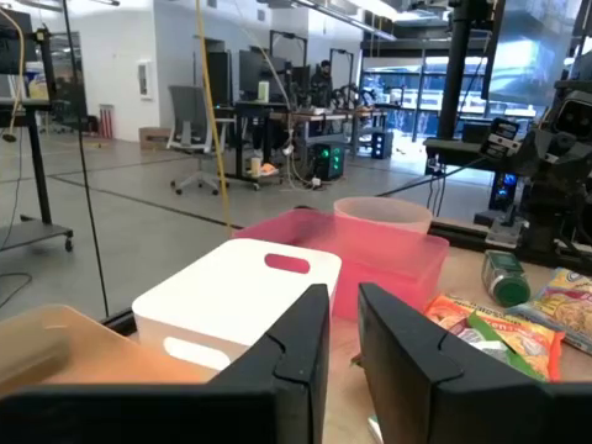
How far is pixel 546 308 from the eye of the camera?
0.450m

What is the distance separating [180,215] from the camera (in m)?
3.502

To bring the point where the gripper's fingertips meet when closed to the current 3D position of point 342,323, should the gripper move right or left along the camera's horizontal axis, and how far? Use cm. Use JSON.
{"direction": "right", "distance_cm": 4.2}

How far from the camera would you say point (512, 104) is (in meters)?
1.098

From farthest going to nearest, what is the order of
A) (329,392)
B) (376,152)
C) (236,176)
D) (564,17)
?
1. (376,152)
2. (236,176)
3. (564,17)
4. (329,392)

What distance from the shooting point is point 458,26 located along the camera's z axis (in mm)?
1077

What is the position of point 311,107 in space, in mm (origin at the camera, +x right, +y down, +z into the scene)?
(186, -1375, 4830)

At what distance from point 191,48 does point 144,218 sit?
11.393 feet

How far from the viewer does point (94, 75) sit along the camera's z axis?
19.720 feet

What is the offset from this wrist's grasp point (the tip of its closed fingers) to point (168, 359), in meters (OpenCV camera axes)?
(-0.109, 0.085, 0.195)

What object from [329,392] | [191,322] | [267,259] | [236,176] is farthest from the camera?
[236,176]

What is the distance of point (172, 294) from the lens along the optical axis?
36.6 cm

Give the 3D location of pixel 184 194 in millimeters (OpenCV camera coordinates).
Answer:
(-1152, -286, 4141)

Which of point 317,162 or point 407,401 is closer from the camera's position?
point 407,401

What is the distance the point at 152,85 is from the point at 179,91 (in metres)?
1.833

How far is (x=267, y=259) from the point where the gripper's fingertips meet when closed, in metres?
0.366

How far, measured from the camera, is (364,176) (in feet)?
16.637

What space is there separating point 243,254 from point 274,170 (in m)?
4.212

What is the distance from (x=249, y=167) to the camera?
466.3 cm

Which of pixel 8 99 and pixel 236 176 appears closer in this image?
pixel 8 99

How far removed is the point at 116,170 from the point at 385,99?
3559mm

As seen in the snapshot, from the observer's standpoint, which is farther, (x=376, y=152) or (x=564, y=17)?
(x=376, y=152)

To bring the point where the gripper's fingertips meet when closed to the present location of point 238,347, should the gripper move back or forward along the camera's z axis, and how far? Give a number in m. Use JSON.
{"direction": "forward", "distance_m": 0.176}

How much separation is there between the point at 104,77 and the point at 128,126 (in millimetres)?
797

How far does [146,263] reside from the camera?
2.526 m

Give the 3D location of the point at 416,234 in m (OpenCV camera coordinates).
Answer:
(0.177, 0.019, 0.585)

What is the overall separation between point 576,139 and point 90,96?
22.614 ft
